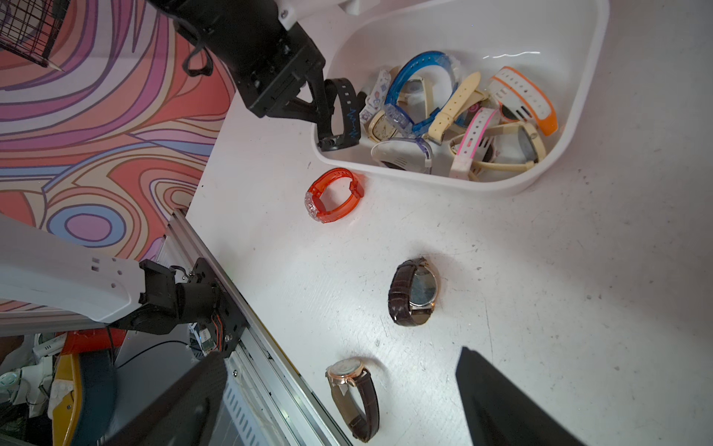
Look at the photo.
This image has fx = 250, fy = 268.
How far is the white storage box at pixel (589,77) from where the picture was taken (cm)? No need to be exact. 16 centimetres
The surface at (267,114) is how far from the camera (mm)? 221 millimetres
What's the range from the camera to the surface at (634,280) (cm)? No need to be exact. 18 centimetres
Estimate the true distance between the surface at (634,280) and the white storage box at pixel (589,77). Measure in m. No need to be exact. 0.14 metres
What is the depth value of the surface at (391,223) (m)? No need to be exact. 0.30 metres
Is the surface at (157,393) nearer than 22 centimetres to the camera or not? Nope
